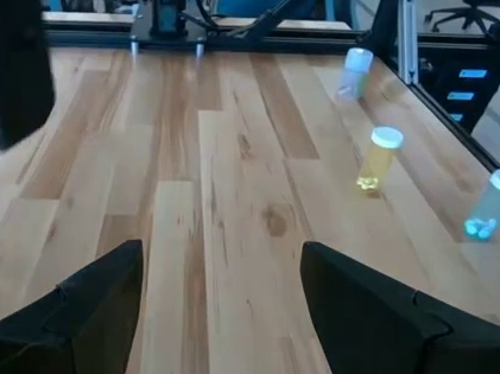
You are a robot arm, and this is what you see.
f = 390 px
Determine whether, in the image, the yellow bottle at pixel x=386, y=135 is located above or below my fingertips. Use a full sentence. In the image, the yellow bottle at pixel x=386, y=135 is above the fingertips.
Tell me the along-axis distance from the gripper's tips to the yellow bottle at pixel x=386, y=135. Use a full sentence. Measured along the approach axis, the fingertips are short of the yellow bottle at pixel x=386, y=135 by 251 millimeters.
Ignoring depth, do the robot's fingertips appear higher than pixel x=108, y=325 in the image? Yes.
